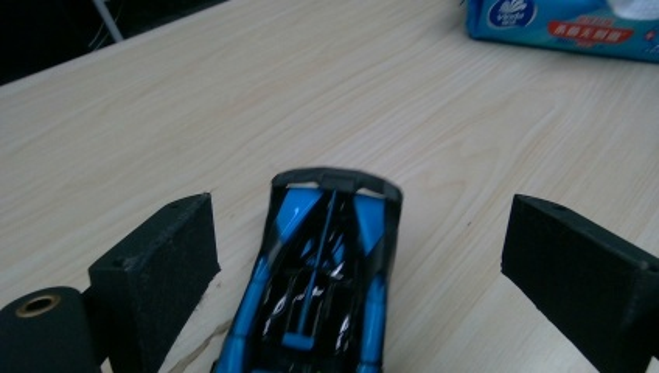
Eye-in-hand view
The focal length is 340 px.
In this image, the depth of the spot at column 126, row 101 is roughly 289 mm.
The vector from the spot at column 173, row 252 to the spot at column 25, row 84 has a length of 367 mm.
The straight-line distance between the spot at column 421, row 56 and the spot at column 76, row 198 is 295 mm.
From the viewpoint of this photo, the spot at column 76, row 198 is 222 mm away.
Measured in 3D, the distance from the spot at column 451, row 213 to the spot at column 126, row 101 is 277 mm.
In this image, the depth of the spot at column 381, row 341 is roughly 134 mm.
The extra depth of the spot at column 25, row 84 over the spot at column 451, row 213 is 116 mm.
